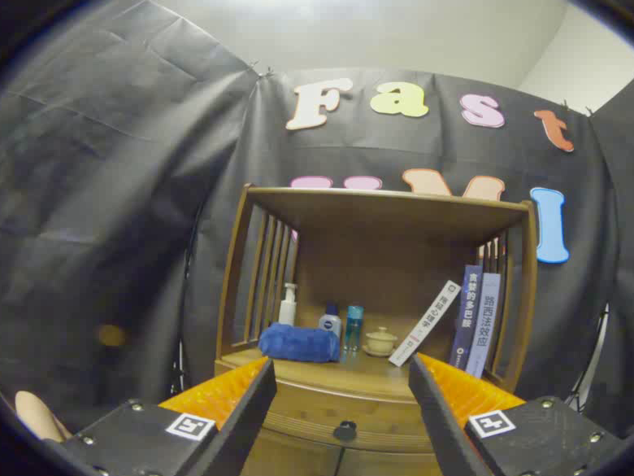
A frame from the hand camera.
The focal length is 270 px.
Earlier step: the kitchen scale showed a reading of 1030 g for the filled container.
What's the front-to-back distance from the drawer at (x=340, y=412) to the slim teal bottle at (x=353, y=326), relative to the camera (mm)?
292
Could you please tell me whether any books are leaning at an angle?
Yes, a white one is.
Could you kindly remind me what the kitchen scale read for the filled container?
The kitchen scale read 1030 g.
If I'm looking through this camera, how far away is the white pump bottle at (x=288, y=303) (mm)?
683
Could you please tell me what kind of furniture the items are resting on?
A wooden cabinet with a shelf
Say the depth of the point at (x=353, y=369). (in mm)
474
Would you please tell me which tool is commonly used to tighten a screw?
A screwdriver
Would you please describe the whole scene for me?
A gripper with orange fingers faces a wooden cabinet whose shelf holds a few bottles, a folded blue cloth, a small lidded pot and some books. Behind it, black sheeting covers the walls, with large colourful letters attached. A pale wall or ceiling is visible above the sheeting.
